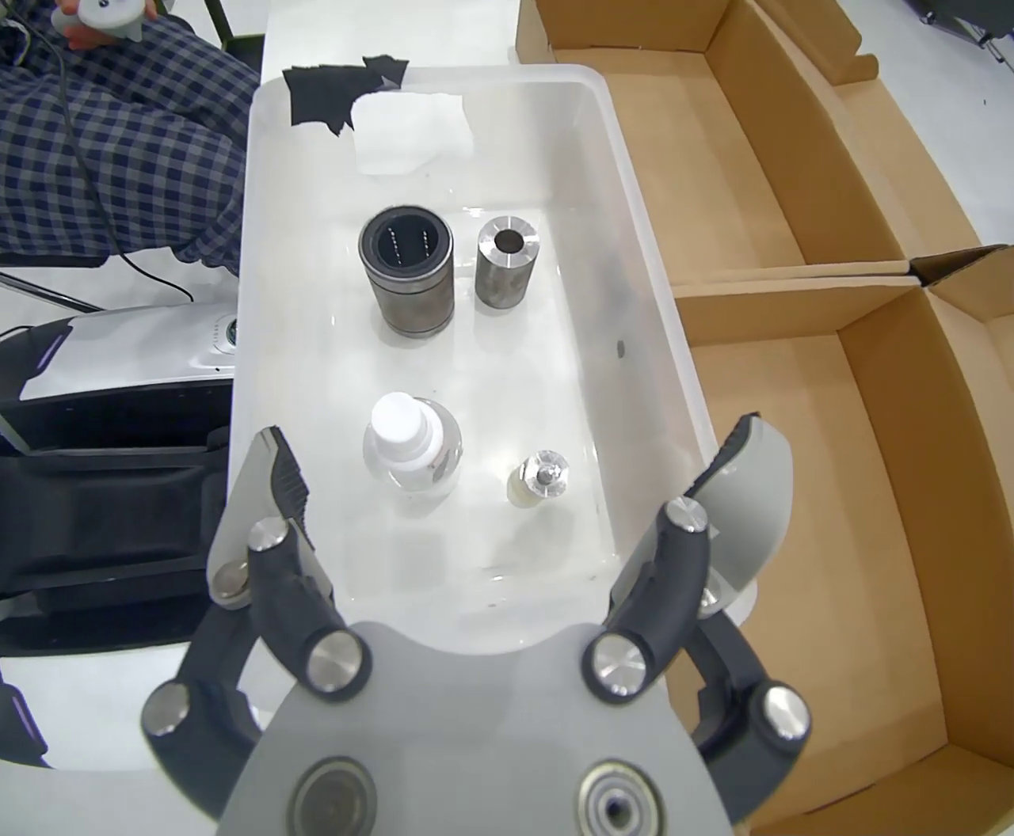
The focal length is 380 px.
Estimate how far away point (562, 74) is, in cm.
20.9
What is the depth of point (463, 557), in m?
0.23
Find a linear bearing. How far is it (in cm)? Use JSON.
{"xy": [408, 269], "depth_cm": 20.1}
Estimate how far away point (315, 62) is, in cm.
33.6
